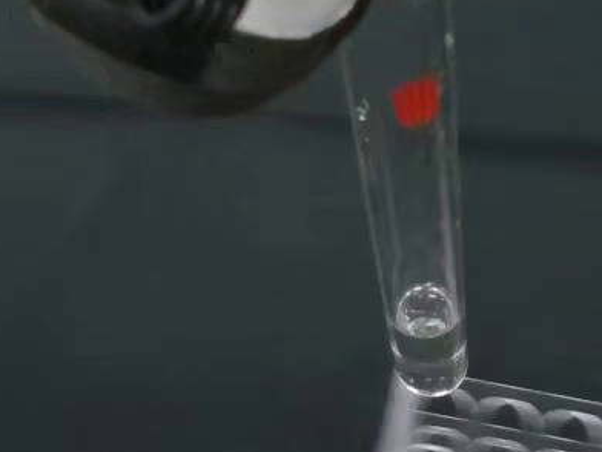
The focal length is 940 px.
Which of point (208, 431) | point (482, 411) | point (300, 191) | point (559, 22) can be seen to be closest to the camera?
point (482, 411)

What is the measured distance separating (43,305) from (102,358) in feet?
0.162

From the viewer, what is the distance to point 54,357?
1.551ft

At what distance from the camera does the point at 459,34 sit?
58.4 cm

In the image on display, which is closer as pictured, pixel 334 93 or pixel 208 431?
pixel 208 431

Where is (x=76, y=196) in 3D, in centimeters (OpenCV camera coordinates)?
(-12.9, -1.7, 53.5)

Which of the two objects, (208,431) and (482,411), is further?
(208,431)

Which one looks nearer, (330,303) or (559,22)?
(330,303)

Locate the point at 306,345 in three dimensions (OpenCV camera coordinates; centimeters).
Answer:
(0.3, 5.9, 46.4)

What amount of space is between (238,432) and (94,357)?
0.087 m

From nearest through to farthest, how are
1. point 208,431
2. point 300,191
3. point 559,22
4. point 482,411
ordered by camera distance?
point 482,411 < point 208,431 < point 300,191 < point 559,22

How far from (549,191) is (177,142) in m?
0.213

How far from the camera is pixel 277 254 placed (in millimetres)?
498

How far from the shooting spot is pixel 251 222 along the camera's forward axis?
512 mm

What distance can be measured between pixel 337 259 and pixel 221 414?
0.103m

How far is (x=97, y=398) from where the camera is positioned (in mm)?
456

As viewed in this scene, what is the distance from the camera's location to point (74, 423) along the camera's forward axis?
0.450 meters

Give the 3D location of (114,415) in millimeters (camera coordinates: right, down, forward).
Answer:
(-90, 91, 451)

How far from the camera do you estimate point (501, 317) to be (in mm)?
463

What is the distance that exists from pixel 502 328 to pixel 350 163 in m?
0.130

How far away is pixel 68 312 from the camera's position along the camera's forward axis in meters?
0.488

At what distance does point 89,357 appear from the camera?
471mm

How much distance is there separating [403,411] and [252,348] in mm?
122
